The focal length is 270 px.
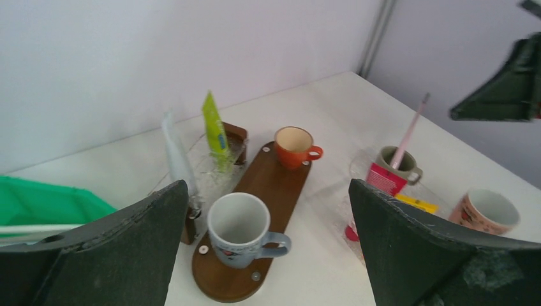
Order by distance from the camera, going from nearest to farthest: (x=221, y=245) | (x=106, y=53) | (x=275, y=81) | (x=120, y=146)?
1. (x=221, y=245)
2. (x=106, y=53)
3. (x=120, y=146)
4. (x=275, y=81)

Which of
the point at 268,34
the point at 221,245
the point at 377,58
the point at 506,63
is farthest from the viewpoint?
the point at 377,58

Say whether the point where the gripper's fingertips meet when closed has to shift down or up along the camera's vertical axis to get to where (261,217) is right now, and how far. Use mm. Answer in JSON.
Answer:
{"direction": "down", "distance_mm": 57}

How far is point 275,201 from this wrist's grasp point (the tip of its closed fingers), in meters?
0.30

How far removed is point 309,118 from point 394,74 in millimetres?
335

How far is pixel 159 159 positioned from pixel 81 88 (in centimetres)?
16.5

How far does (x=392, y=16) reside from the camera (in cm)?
72.8

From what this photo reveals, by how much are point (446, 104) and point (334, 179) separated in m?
0.42

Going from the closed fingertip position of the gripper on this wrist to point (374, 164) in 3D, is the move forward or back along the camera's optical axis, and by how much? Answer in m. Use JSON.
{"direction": "forward", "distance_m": 0.187}

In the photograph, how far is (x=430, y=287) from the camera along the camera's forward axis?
0.07 metres

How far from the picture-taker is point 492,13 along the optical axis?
1.856 ft

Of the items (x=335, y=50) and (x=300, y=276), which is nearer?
(x=300, y=276)

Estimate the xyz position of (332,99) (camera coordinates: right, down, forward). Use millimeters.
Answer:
(157, -140, 709)

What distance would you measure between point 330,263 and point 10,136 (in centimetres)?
52.1

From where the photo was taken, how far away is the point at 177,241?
0.13 metres

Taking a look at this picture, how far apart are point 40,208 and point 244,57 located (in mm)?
433

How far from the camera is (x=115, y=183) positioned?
45.8cm

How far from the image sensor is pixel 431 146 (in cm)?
61.6

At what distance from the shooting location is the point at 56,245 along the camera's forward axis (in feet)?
0.21

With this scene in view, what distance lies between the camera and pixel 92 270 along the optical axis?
0.07 m

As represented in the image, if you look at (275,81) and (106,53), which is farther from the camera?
(275,81)

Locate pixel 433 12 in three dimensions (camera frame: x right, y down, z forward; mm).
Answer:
(386, -339, 649)

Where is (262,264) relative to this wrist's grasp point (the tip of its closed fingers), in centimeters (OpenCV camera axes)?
(-1.1, 12.9, 21.1)

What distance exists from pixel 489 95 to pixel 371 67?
1.733 ft

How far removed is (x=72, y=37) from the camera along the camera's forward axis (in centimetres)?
38.3

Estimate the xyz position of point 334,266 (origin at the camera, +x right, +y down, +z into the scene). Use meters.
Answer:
(0.091, 0.163, 0.396)
